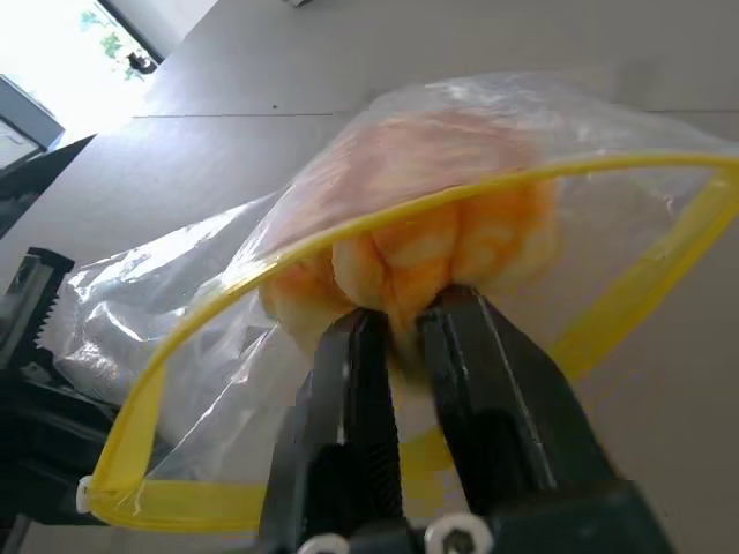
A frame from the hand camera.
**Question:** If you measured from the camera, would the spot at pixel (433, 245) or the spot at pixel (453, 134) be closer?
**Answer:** the spot at pixel (433, 245)

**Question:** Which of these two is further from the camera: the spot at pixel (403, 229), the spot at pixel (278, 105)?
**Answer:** the spot at pixel (278, 105)

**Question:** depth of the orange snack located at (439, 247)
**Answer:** about 3.2 inches

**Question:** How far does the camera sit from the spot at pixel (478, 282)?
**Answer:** about 3.5 inches

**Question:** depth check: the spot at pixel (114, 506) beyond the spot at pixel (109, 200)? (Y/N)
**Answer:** N

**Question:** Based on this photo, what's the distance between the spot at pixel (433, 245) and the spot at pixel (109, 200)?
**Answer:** about 16.8 inches

